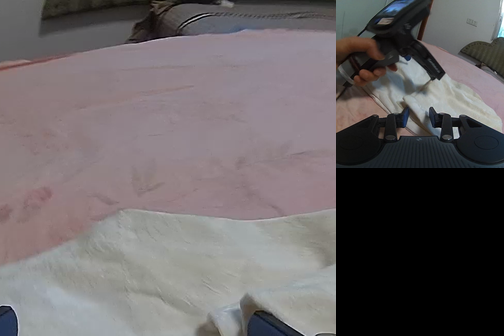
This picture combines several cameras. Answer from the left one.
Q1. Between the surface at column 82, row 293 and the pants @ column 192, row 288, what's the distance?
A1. ~6.0 cm

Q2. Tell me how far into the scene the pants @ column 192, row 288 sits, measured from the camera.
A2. ~19.6 cm

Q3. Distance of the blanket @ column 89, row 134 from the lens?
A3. ~38.6 cm

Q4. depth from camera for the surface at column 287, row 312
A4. ~15.3 cm

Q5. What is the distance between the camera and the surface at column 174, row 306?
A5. ~18.8 cm

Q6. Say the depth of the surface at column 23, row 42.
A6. ~124.5 cm

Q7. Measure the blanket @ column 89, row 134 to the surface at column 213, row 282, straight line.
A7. ~23.6 cm

